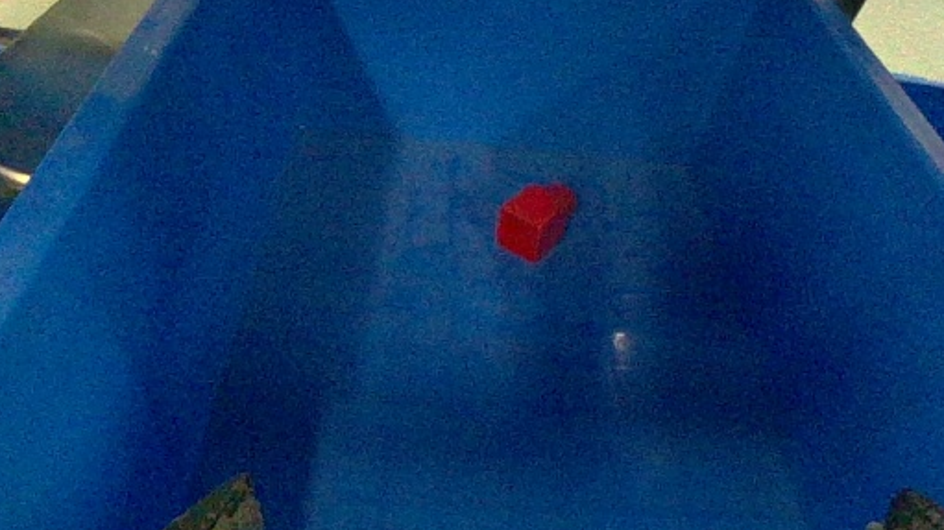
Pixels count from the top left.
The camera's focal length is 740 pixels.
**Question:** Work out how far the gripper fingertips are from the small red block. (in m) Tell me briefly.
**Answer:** Measured from the fingertips, the small red block is 0.391m away.

